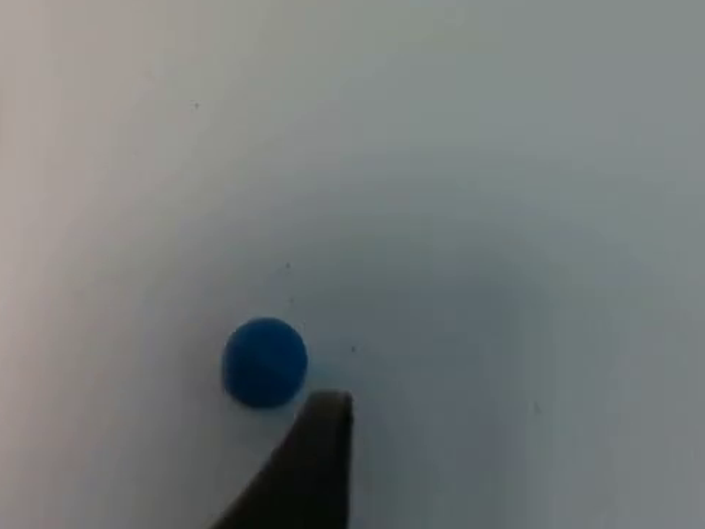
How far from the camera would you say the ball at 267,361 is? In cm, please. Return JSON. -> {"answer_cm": 42.3}
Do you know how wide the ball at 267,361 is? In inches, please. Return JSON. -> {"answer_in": 1.6}
